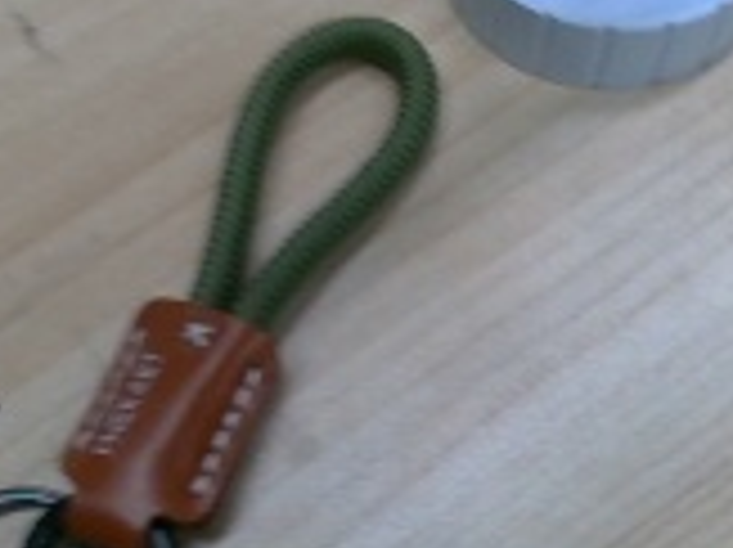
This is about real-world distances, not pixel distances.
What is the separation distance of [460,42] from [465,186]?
0.104ft

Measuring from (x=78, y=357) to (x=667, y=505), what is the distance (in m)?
0.098

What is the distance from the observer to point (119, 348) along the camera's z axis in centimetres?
15.5

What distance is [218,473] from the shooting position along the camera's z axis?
145 mm

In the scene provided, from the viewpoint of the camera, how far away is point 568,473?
15.2 cm

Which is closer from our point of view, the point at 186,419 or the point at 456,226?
the point at 186,419

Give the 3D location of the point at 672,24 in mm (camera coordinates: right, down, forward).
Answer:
(51, -42, 172)

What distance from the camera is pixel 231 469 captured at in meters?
0.147

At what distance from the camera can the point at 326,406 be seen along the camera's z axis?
158 millimetres

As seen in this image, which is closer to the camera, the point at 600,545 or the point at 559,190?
the point at 600,545

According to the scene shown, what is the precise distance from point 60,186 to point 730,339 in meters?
0.119

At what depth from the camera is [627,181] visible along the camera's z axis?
0.175m

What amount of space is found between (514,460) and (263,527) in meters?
0.041

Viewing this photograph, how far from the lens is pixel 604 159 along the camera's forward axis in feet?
0.581

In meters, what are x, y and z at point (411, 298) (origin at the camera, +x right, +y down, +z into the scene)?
(0.007, 0.004, 0.167)

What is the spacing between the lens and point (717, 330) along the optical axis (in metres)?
0.162

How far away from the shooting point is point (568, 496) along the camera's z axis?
15.1cm

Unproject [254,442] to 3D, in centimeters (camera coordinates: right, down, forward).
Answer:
(-1.8, 2.7, 15.6)

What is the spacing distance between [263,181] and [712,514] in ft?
0.305

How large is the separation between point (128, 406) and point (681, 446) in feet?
0.282

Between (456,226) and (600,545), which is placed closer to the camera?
(600,545)
